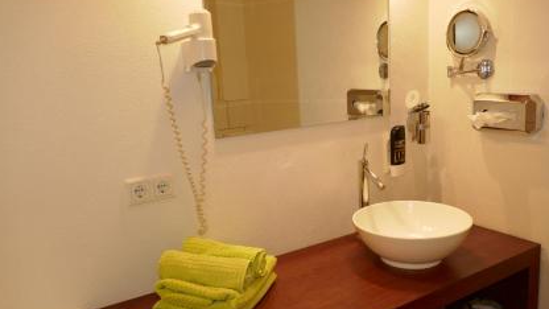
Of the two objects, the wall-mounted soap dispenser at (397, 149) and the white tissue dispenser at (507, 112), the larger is the white tissue dispenser.
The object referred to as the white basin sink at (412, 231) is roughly 39 cm long.
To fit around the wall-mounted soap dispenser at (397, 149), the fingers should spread 6 cm.
